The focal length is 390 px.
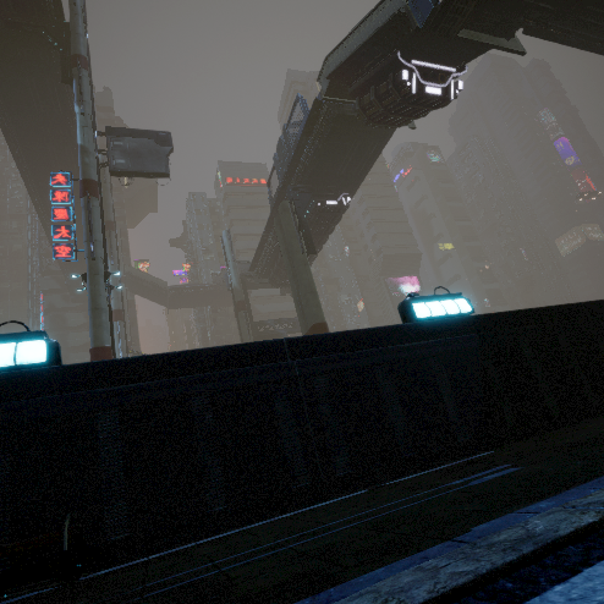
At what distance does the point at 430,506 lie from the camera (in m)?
2.42

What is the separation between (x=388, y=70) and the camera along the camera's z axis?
1735 cm

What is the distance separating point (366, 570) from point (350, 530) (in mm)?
927

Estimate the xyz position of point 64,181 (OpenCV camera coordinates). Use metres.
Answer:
(-12.02, -6.05, 20.38)

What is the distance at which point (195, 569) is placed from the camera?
238cm

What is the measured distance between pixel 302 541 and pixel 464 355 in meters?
4.15

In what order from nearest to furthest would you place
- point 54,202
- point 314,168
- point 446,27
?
1. point 446,27
2. point 54,202
3. point 314,168

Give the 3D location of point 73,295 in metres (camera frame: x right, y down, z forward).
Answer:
(-31.05, -0.80, 53.95)

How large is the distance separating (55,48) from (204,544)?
101ft

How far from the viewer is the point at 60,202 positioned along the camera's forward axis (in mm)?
19810

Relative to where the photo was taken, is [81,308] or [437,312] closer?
[437,312]

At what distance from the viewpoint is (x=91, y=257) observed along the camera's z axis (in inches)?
727

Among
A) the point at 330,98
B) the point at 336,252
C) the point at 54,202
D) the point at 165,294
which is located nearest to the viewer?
the point at 54,202

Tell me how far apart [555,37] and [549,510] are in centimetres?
2261

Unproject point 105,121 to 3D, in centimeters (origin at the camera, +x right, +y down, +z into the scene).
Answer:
(-3514, -3217, 7283)

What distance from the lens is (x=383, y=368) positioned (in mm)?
5163

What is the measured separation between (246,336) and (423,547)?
35.0m

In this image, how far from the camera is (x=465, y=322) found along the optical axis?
244 inches

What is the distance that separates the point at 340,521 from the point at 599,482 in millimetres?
1624

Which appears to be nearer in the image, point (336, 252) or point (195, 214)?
point (195, 214)

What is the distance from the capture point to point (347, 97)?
2182 cm

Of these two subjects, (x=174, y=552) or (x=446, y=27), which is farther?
(x=446, y=27)

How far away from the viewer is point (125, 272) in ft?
176
